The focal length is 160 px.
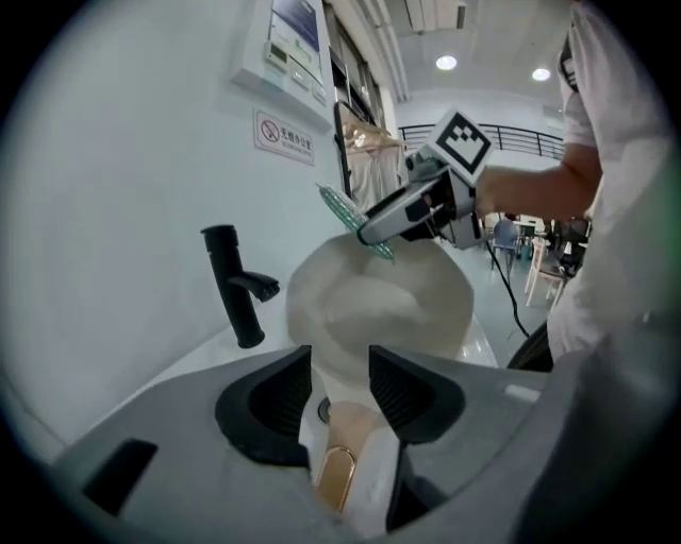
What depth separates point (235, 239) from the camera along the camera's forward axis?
18.3 cm

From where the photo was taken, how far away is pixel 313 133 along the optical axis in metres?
0.474

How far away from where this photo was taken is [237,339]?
0.218 m

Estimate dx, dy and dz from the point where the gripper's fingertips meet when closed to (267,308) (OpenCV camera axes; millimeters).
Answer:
(-162, 31, 209)

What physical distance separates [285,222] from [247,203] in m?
0.123

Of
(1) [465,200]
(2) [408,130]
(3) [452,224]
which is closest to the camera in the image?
(1) [465,200]

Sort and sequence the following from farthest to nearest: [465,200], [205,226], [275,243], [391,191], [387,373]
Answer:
1. [391,191]
2. [275,243]
3. [205,226]
4. [465,200]
5. [387,373]

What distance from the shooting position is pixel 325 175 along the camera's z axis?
56.3 cm

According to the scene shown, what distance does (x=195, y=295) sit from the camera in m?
0.213

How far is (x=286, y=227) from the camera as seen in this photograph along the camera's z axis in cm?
42.3

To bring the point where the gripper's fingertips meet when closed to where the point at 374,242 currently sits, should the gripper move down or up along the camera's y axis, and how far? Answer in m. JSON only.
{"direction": "up", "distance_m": 0.080}

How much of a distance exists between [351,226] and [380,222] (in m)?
0.033

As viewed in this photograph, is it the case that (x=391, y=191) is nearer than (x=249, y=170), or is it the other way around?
(x=249, y=170)

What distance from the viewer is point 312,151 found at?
0.487 metres

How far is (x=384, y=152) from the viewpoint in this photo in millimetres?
838

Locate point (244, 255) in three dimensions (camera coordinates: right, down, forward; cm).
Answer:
(-20.1, -2.9, 30.8)

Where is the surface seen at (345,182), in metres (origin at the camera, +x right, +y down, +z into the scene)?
(0.022, -0.386, 0.661)

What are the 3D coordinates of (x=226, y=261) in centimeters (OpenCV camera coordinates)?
(-14.3, -0.9, 17.7)

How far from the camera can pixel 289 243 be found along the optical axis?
0.438 meters

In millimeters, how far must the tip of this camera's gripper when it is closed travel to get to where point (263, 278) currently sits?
106

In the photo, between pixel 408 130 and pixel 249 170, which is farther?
pixel 408 130

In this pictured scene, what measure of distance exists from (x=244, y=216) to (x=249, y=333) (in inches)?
9.38

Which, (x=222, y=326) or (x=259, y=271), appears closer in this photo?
(x=222, y=326)

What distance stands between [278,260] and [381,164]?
2.930 feet

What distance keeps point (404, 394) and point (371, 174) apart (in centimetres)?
110.2

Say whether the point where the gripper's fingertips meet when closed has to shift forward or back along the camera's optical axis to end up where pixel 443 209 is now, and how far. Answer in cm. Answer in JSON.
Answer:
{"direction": "forward", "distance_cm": 4.7}

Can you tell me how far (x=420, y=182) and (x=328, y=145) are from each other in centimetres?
59.0
